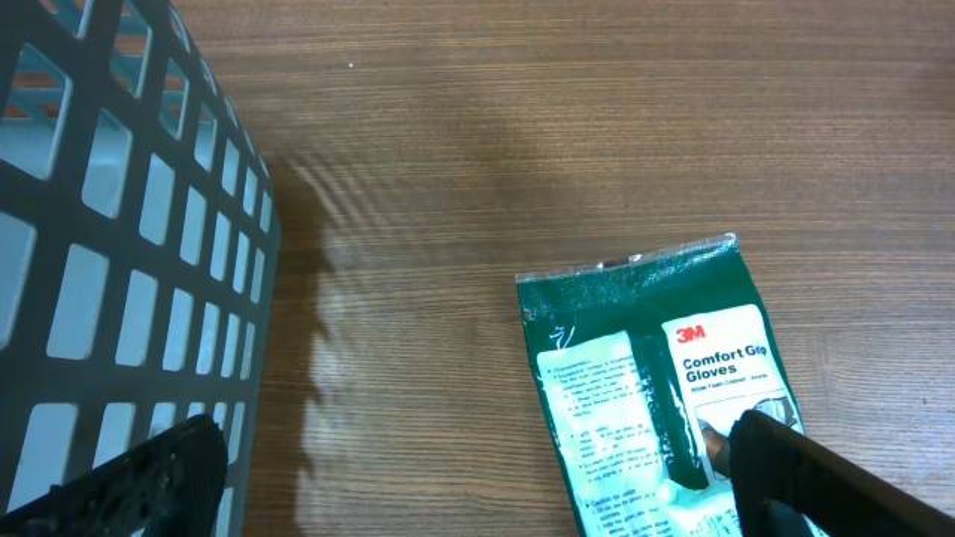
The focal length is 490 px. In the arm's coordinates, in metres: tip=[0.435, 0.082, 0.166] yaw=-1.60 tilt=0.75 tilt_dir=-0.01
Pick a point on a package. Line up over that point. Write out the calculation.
Package: pixel (654, 352)
Going straight down, the gripper lands at: (483, 424)
Error right in the image: about 0.092 m
Error up in the image: about 0.038 m
Image right, in the arm's axes = (cos(yaw), sin(yaw)) = (cos(-1.60), sin(-1.60)) = (-0.029, -1.000)
Image up, in the arm's axes = (-sin(yaw), cos(yaw)) = (1.000, -0.029)
Move = error right * image right + error up * image up = 0.092 * (-0.029, -1.000) + 0.038 * (1.000, -0.029) = (0.035, -0.093) m
Target = tip + move = (0.435, 0.082) + (0.035, -0.093) = (0.470, -0.011) m
Distance to move = sqrt(0.035^2 + (-0.093)^2) = 0.099 m
Lined up before moving (within 0.02 m)? 0.099 >= 0.02, so no
